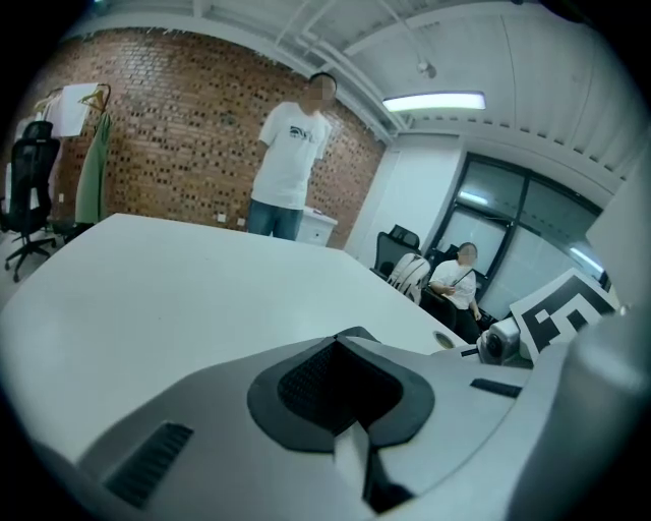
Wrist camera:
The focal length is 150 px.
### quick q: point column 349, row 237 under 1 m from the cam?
No

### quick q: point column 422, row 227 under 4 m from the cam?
Yes

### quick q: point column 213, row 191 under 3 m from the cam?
Yes

